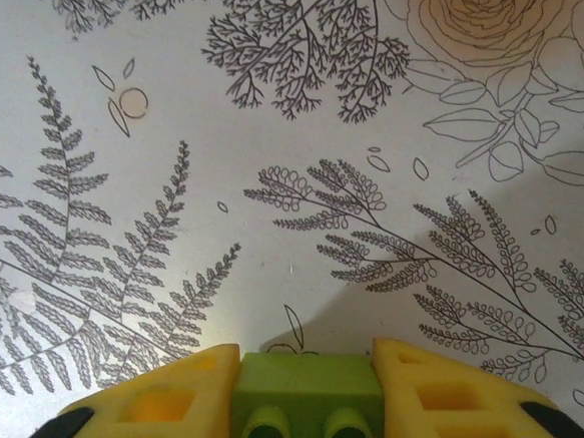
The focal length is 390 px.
(1) Judge whether the spot at column 303, row 378 lies more than 200 millimetres away from the camera. (yes/no)
Solution: No.
(2) How far off is the spot at column 503, row 347 from the spot at column 476, row 226 in mm?
Solution: Somewhere around 31 millimetres.
(3) So how far away from us is the spot at column 503, row 347 in this picture in mm?
Solution: It's 96 millimetres away.
(4) Roughly how far is the spot at column 555, row 58 from the spot at column 374, row 307 in the actual scene in mm?
Solution: 74 millimetres or so.
(5) Say how far the spot at column 303, row 378 is from the spot at column 566, row 155. Use mm.
Solution: Around 81 millimetres.
(6) How far is the spot at column 555, row 58 from me, looking through this camera in mm?
Solution: 91 millimetres, roughly.
